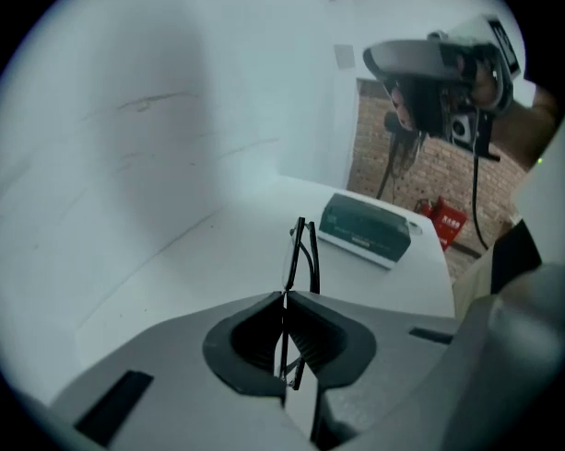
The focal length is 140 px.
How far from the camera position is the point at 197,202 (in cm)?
30.8

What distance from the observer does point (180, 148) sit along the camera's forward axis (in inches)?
8.81

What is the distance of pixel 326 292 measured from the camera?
0.647ft

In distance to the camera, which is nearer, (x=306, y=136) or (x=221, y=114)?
(x=221, y=114)

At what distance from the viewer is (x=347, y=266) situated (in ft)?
0.755

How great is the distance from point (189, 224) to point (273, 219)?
209 mm

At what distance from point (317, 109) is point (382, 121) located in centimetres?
81.7

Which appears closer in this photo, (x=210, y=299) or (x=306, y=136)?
(x=210, y=299)

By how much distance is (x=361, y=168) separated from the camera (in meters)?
1.313

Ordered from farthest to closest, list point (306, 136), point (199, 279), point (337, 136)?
point (337, 136)
point (306, 136)
point (199, 279)

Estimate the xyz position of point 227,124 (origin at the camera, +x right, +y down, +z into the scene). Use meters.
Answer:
(-0.140, -0.257, 0.293)

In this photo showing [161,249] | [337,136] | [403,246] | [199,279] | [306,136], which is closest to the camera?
[403,246]

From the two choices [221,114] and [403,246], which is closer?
[403,246]

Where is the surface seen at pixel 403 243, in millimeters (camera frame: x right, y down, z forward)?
(192, 29, 180)

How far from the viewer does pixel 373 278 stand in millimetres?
208

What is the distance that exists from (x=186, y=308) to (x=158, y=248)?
0.168 m

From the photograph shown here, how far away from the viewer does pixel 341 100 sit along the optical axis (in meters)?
0.898

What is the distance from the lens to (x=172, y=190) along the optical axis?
0.801ft

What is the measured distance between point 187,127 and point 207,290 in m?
0.319

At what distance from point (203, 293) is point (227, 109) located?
407mm

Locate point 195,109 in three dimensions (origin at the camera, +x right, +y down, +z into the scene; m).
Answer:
(-0.182, -0.245, 0.212)

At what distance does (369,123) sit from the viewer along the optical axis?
1029mm

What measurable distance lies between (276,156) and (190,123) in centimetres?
35.4
